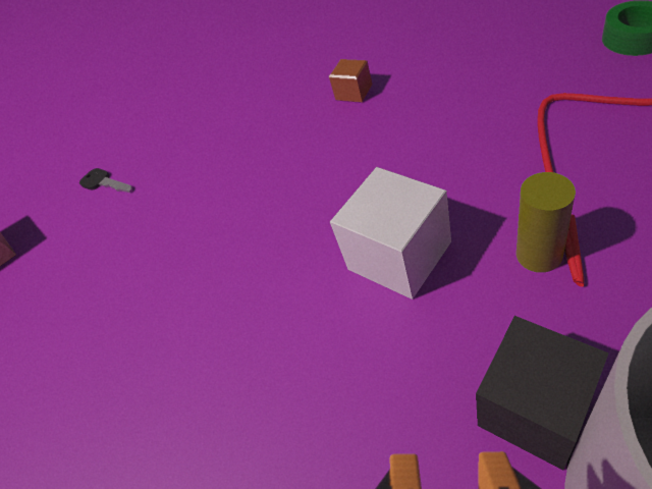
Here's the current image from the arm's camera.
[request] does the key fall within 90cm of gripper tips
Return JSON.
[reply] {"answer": true}
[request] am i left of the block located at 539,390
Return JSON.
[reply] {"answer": true}
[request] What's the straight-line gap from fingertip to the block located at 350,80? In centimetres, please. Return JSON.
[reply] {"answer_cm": 34.3}
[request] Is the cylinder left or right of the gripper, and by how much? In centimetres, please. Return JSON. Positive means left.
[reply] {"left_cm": -6.7}
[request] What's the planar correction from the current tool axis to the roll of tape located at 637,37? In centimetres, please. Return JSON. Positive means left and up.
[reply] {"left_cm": -18.1, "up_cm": 16.7}
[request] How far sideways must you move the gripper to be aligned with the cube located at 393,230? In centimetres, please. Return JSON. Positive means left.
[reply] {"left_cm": 0.9}
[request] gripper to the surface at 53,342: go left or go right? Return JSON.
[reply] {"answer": "left"}
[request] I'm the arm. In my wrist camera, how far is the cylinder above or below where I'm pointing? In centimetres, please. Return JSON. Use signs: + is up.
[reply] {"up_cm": 4.3}
